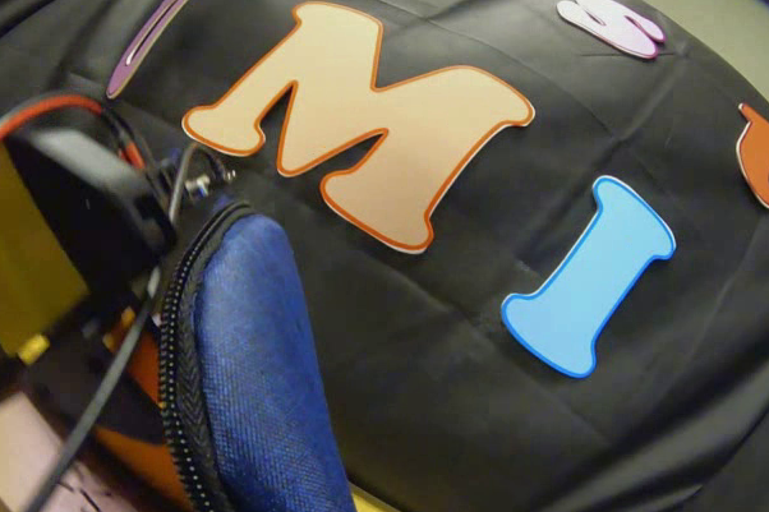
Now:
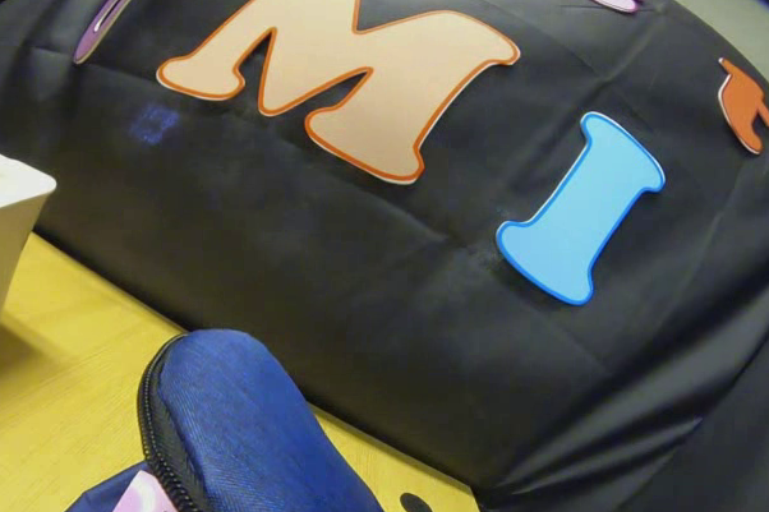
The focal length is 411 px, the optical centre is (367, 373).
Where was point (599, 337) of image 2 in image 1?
[600, 409]
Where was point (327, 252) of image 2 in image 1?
[336, 317]
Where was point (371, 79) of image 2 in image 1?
[386, 142]
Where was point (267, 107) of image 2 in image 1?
[286, 168]
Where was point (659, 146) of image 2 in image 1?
[672, 208]
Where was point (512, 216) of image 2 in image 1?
[519, 287]
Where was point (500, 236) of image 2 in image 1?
[504, 309]
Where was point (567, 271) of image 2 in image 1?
[571, 344]
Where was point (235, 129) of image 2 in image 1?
[255, 187]
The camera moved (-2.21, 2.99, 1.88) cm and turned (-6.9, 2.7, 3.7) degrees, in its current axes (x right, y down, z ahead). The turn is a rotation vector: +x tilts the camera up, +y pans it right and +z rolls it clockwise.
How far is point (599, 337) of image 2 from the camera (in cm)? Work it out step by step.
In image 1: (600, 409)
Lens distortion: too large to triangulate
Depth by eye ≈ 52.8 cm
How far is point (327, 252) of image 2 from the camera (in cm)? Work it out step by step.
In image 1: (336, 317)
Lens distortion: too large to triangulate
Depth by eye ≈ 48.1 cm
